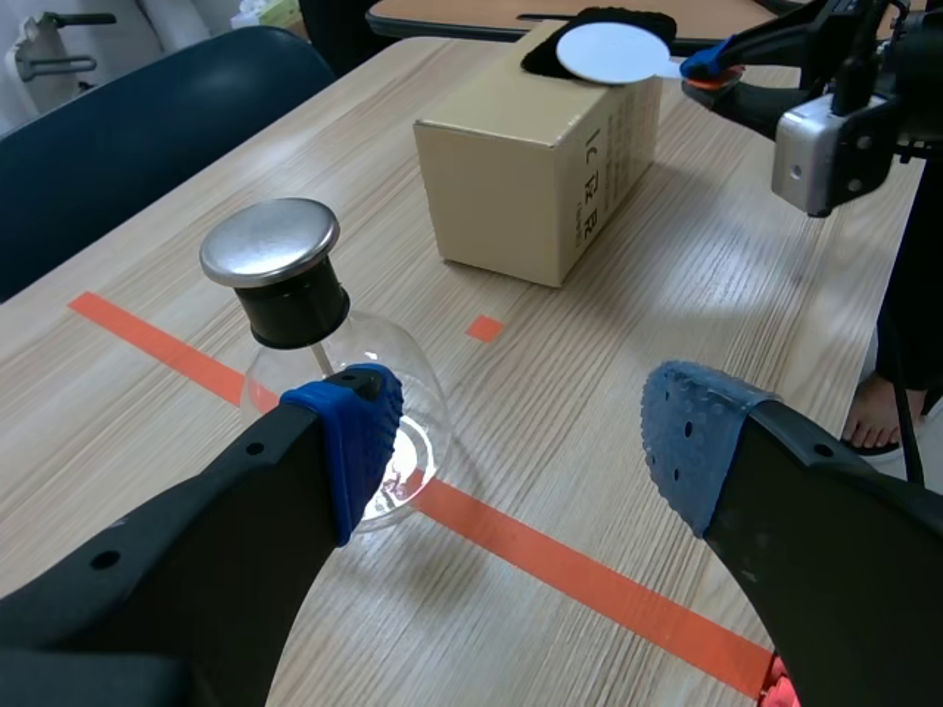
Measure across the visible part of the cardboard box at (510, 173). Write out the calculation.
True size ≈ 14.2 cm
Edge pixels: (448, 259), (578, 81)
Size in the image = sqrt((578 - 448)^2 + (259 - 81)^2) = 220 px
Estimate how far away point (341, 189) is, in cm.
50.6
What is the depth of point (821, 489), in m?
0.084
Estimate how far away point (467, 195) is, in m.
0.364
